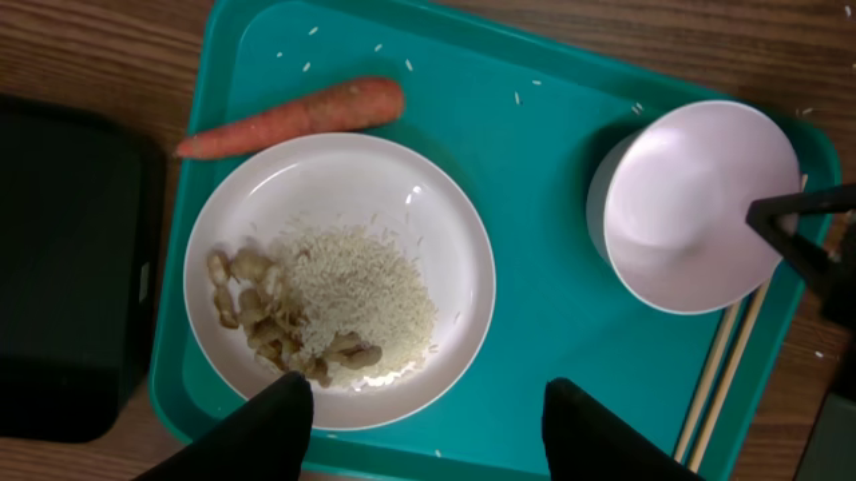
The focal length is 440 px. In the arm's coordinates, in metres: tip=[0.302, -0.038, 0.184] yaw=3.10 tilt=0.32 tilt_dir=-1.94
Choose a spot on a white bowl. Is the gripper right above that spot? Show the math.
White bowl: pixel (682, 178)
Where the gripper would land: (397, 250)
Error right in the image ≈ 0.189 m
Error up in the image ≈ 0.047 m
Image right, in the arm's axes = (cos(yaw), sin(yaw)) = (cos(3.10), sin(3.10)) = (-0.999, 0.042)
Image up, in the arm's axes = (-sin(yaw), cos(yaw)) = (-0.042, -0.999)
Move = error right × image right + error up × image up = 0.189 × (-0.999, 0.042) + 0.047 × (-0.042, -0.999) = (-0.191, -0.039) m
Goal = tip + move = (0.302, -0.038) + (-0.191, -0.039) = (0.111, -0.077) m
Distance to move = √((-0.191)² + (-0.039)²) = 0.195 m
Lined up (within 0.02 m)? 0.195 ≥ 0.02, so no
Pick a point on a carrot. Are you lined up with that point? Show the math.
Carrot: pixel (361, 104)
Where the gripper would land: (397, 250)
Error right in the image ≈ -0.020 m
Error up in the image ≈ 0.084 m
Image right, in the arm's axes = (cos(yaw), sin(yaw)) = (cos(3.10), sin(3.10)) = (-0.999, 0.042)
Image up, in the arm's axes = (-sin(yaw), cos(yaw)) = (-0.042, -0.999)
Move = error right × image right + error up × image up = -0.020 × (-0.999, 0.042) + 0.084 × (-0.042, -0.999) = (0.016, -0.085) m
Goal = tip + move = (0.302, -0.038) + (0.016, -0.085) = (0.318, -0.123) m
Distance to move = √(0.016² + (-0.085)²) = 0.086 m
Lined up (within 0.02 m)? 0.086 ≥ 0.02, so no
